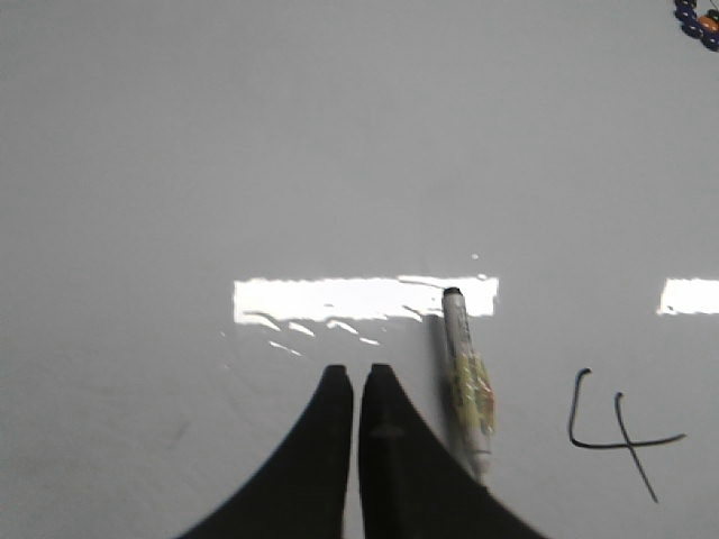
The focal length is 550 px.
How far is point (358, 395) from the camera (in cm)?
9.8
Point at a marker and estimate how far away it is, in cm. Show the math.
Pixel: (473, 398)
Edges: (443, 294), (488, 456)
Apparent size = √((488 - 443)² + (456 - 294)²) = 168 px
True size ≈ 10.7 cm
Depth = focal length · true size / apparent size = 550 · 10.7 / 168 = 35.0 cm
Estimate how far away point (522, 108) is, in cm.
52.6
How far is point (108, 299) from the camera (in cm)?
35.1
